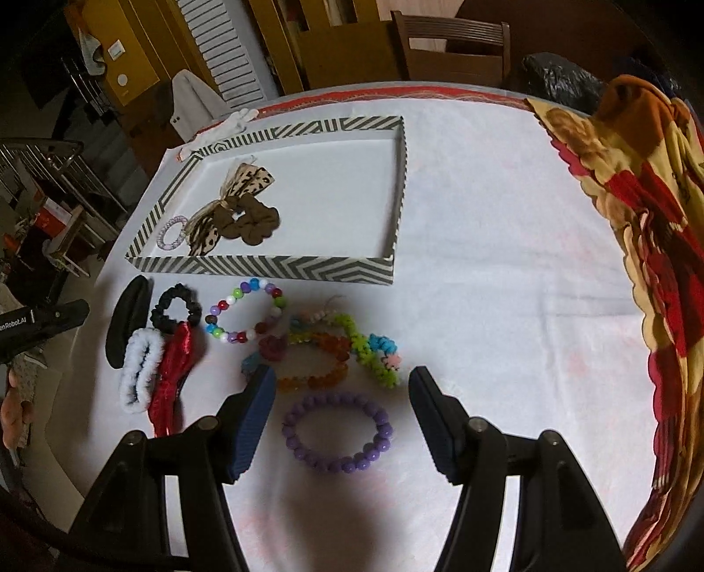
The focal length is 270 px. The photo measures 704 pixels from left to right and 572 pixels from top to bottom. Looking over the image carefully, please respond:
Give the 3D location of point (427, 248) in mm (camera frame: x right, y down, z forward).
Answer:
(75, -45, 220)

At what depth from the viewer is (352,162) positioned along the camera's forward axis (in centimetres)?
29.2

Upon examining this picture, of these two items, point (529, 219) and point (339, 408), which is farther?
point (529, 219)

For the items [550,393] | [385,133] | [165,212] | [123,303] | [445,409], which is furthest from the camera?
[165,212]

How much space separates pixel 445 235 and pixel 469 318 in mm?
81

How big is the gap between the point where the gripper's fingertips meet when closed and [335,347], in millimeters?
64

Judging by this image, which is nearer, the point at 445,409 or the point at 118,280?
the point at 445,409

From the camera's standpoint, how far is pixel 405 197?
253 mm

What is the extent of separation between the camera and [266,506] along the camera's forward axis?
0.150 meters

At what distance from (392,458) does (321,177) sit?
0.942ft

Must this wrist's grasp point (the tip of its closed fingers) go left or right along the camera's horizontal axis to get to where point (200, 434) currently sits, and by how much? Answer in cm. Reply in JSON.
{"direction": "left", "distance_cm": 4.4}

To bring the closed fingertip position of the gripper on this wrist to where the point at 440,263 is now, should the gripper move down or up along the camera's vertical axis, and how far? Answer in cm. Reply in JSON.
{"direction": "up", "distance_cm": 6.7}

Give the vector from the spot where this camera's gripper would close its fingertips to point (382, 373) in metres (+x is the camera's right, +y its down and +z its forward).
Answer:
(0.028, 0.013, 0.048)

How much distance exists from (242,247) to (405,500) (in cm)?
26.7

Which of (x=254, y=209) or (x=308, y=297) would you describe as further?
(x=254, y=209)

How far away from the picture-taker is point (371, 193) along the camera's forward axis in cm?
26.1

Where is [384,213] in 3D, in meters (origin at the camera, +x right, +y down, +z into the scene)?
(0.042, -0.084, 0.245)

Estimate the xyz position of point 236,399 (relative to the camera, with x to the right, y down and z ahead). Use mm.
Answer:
(-37, 36, 88)

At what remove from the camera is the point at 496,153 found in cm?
26.8

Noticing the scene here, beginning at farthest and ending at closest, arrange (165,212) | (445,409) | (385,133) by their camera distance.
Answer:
(165,212) → (385,133) → (445,409)

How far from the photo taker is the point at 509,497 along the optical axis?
12.1 centimetres

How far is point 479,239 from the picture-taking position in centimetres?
21.5

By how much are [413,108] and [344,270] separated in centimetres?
35.2

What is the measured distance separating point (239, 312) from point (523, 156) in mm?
391

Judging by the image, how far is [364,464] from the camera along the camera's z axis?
15.3cm

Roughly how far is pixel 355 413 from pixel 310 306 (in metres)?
0.091

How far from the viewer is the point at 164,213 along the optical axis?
12.51 inches
